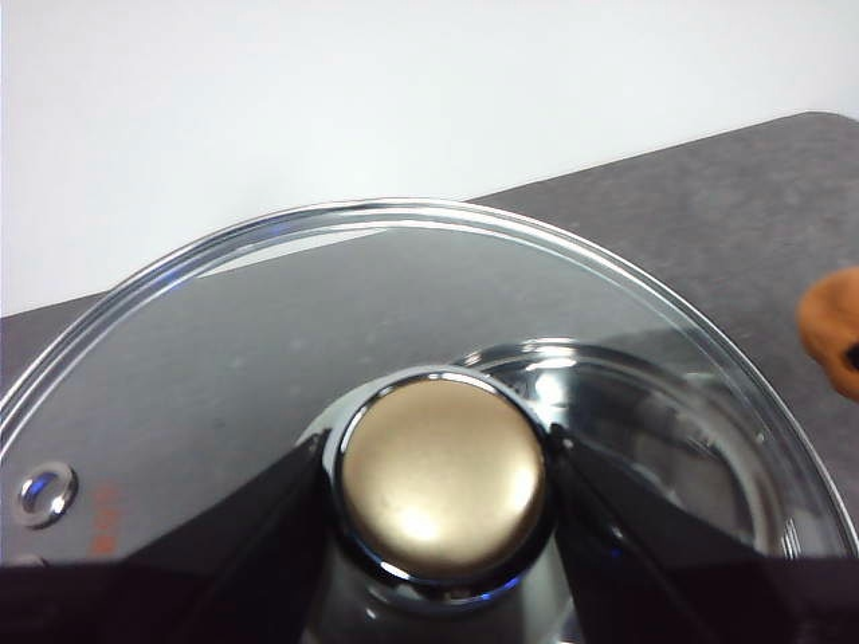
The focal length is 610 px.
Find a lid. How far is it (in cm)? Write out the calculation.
Position in the image: (712, 439)
Opposite edges: (11, 391), (772, 391)
Apparent size = 772 − 11 = 761 px
Actual size ≈ 23.8 cm
Depth = focal length × actual size ÷ apparent size = 610 × 23.8 ÷ 761 = 19.1 cm
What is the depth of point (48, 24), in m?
0.599
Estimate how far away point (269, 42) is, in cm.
67.3
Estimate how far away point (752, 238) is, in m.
0.772
